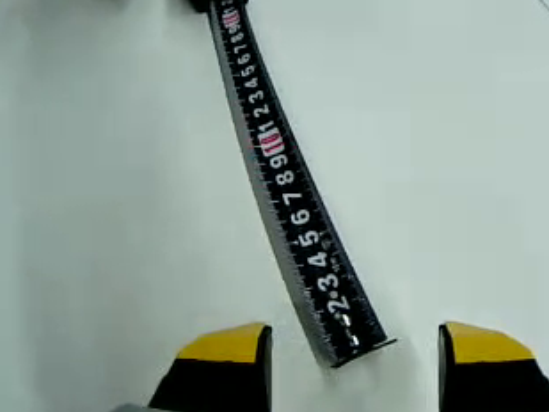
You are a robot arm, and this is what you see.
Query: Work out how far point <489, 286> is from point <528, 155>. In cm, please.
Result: 8.7 cm.
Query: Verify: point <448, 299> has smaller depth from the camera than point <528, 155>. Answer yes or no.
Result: Yes.
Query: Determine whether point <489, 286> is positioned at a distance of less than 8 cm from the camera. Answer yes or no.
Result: No.
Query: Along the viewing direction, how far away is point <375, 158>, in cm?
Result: 18.3 cm.
